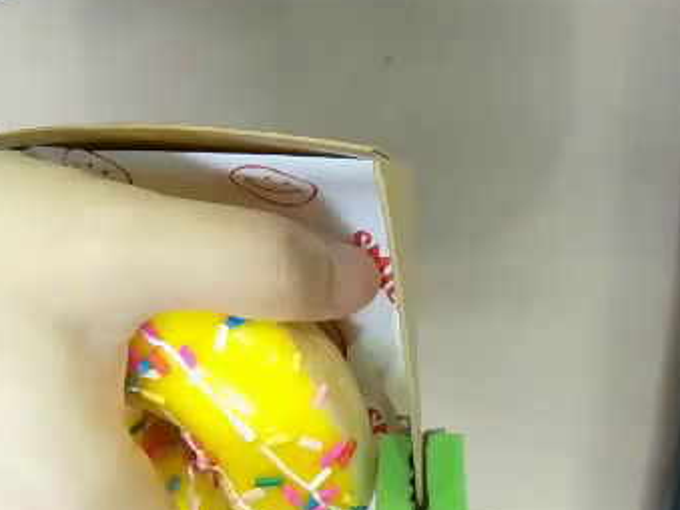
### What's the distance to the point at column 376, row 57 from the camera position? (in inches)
Around 13 inches.

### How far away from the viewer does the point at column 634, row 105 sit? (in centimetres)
About 31 centimetres from the camera.

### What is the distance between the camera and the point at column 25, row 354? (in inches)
I'd say 5 inches.

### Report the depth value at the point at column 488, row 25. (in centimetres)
Approximately 31 centimetres.

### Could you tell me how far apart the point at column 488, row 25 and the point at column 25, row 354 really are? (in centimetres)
Estimated: 25 centimetres.

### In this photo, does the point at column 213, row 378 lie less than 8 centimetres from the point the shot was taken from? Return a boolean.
false

